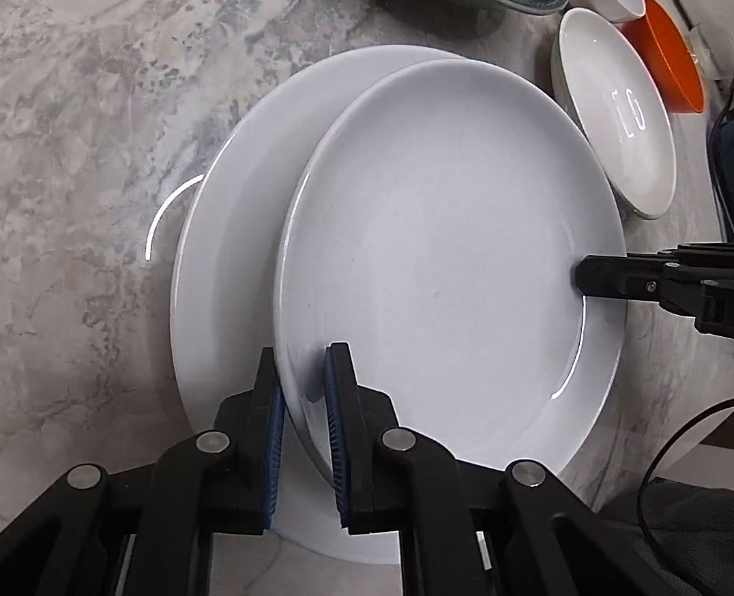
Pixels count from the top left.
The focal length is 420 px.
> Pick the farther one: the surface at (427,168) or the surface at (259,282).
surface at (427,168)
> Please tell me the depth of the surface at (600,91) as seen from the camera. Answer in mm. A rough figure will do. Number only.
256
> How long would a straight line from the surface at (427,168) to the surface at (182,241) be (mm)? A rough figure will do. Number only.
91
